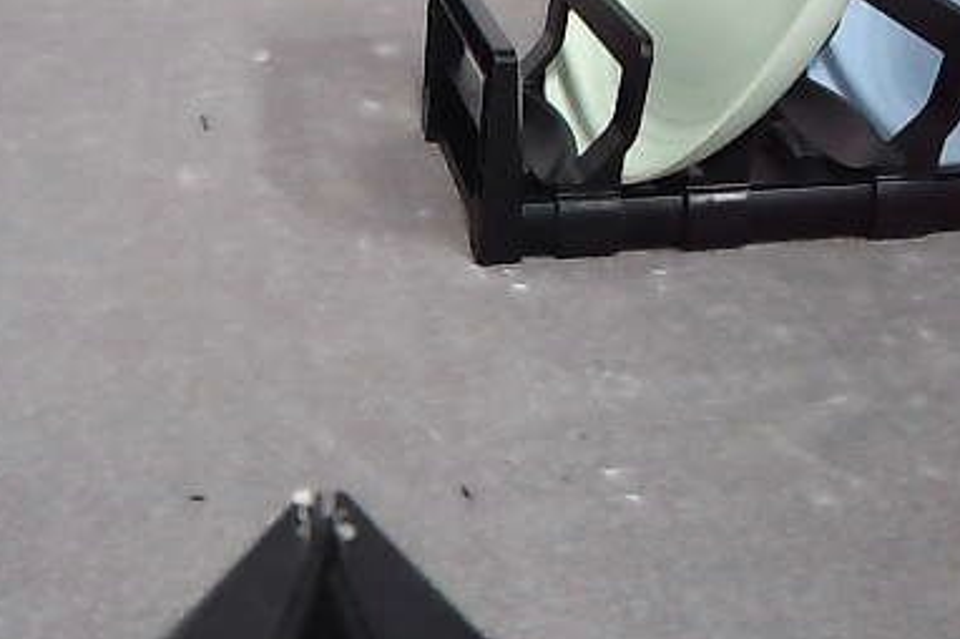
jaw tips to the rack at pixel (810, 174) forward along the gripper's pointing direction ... 30.0 cm
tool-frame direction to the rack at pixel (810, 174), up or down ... down
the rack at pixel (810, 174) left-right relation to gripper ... right
